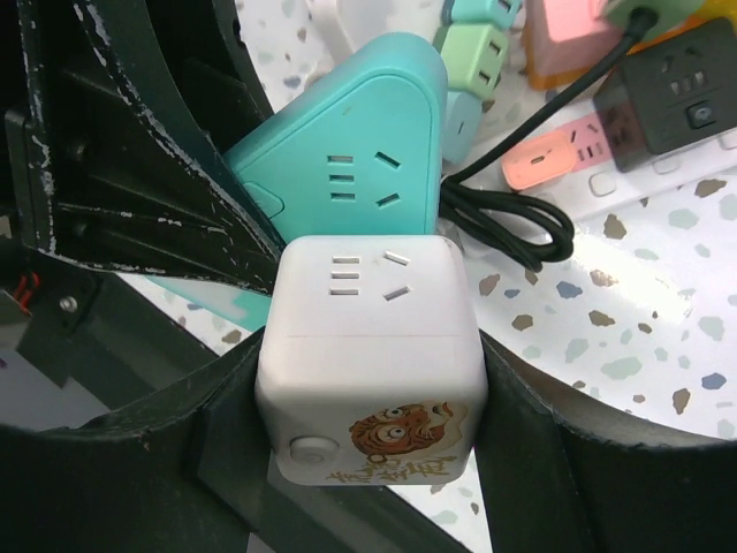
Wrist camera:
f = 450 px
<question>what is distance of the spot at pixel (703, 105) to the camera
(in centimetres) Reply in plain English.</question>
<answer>24.1 cm or so.</answer>
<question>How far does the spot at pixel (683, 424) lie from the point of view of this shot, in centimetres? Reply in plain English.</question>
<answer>About 33.3 cm.</answer>
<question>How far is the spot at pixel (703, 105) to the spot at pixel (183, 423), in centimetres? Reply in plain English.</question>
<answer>Roughly 29.2 cm.</answer>
